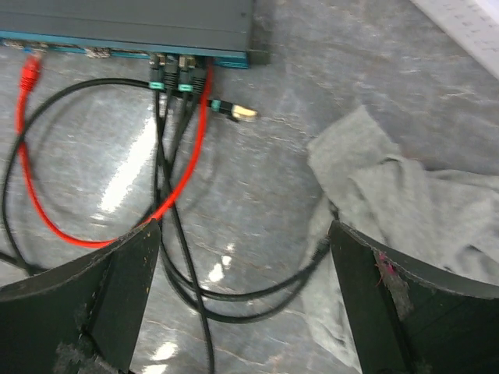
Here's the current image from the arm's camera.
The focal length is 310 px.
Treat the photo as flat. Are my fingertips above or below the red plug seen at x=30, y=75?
below
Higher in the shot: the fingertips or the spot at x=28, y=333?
the fingertips
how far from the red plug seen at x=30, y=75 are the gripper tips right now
approx. 30.4 cm
